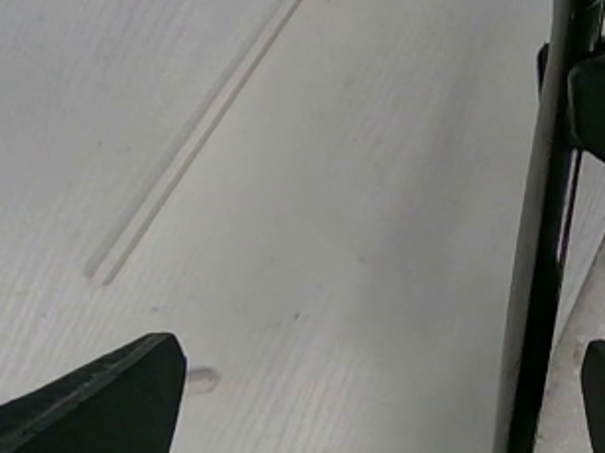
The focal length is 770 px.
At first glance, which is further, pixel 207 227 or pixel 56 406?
pixel 207 227

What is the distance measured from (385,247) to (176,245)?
0.09 m

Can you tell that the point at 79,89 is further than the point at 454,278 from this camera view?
No

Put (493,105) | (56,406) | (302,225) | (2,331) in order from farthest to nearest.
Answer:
(493,105), (302,225), (2,331), (56,406)

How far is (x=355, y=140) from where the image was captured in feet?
1.04

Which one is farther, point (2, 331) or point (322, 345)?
point (322, 345)

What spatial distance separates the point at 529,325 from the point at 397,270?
0.627ft

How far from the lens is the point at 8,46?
11.10 inches

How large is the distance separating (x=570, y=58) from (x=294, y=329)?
0.21 meters

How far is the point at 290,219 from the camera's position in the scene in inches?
12.22

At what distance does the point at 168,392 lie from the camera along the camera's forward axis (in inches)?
5.81

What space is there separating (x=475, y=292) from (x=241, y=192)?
0.11m

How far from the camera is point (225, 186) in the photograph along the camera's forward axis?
0.30 metres

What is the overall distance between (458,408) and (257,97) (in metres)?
0.16

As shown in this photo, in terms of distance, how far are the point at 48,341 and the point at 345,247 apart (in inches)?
4.59

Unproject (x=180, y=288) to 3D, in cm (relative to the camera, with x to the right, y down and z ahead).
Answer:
(-4.5, 2.4, 30.0)

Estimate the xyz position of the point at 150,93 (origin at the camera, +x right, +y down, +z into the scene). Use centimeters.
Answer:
(-5.4, -4.8, 29.5)

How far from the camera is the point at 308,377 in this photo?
0.32 metres

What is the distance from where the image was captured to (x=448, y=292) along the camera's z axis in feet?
1.08

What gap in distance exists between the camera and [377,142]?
319 millimetres

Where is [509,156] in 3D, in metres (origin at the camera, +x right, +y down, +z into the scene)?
(0.092, -0.031, 0.336)

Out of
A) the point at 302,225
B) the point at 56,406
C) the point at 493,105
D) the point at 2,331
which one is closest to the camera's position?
the point at 56,406

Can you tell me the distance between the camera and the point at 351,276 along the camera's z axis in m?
0.32
